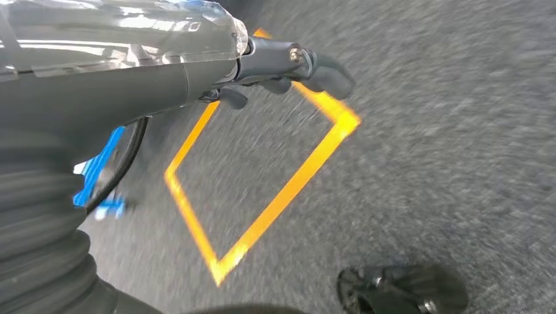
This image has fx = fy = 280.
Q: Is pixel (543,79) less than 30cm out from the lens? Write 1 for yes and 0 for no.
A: 1
